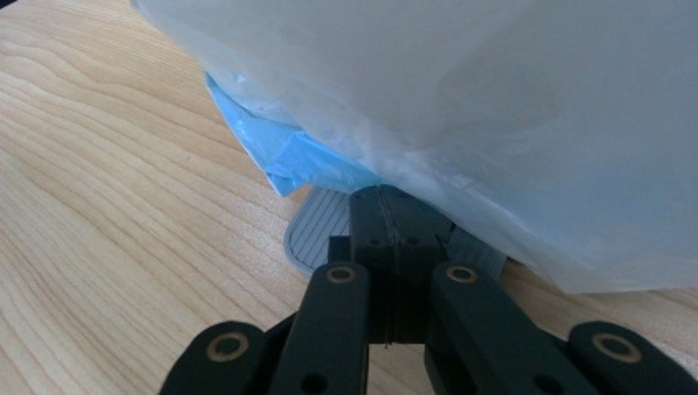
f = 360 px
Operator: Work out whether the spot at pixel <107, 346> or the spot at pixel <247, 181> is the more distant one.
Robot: spot at pixel <247, 181>
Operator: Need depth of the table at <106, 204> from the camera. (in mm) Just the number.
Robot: 164
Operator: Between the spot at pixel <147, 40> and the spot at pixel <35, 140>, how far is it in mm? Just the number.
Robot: 103
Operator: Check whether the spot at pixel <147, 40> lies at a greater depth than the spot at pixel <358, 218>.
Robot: Yes.
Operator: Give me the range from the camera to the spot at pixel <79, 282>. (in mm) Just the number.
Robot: 141
